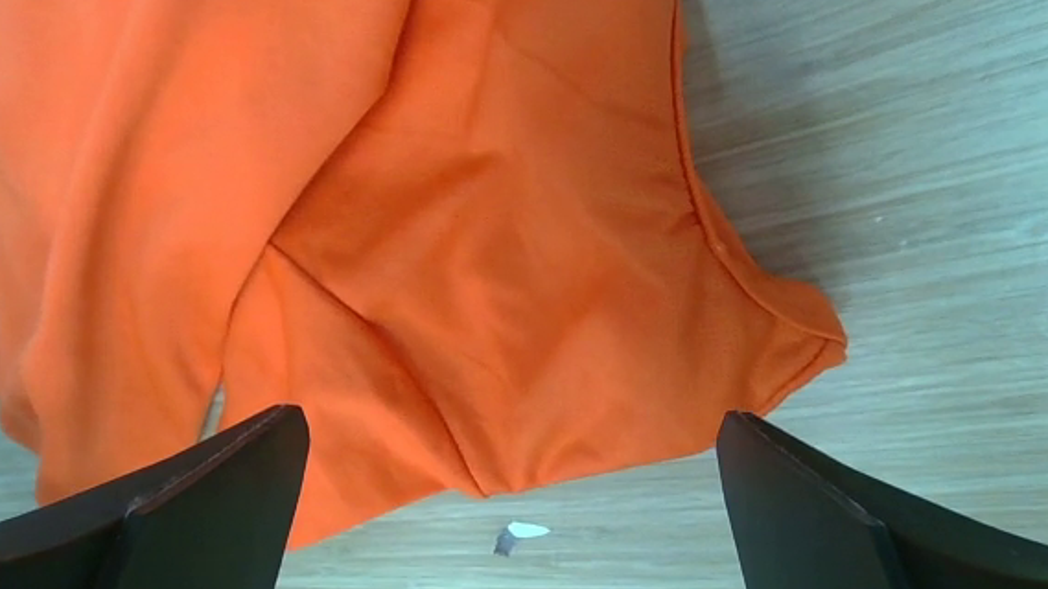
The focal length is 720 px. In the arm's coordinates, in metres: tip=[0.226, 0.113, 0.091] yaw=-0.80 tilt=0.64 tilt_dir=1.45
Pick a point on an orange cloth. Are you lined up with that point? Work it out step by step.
Orange cloth: at (343, 157)
Where the gripper would land if it went straight down: (605, 326)
Gap right in the picture: about -0.083 m
Gap up in the picture: about 0.041 m
Picture right, in the arm's axes = (cos(yaw), sin(yaw)) = (cos(-0.80), sin(-0.80)) = (0.697, -0.717)
Picture up, in the arm's axes = (-sin(yaw), cos(yaw)) = (0.717, 0.697)
Move = gap right * picture right + gap up * picture up = -0.083 * (0.697, -0.717) + 0.041 * (0.717, 0.697) = (-0.028, 0.088) m
Target = tip + move = (0.226, 0.113) + (-0.028, 0.088) = (0.198, 0.201) m
Distance to move = sqrt((-0.028)^2 + 0.088^2) = 0.092 m
Lined up (within 0.02 m)? 0.092 >= 0.02, so no
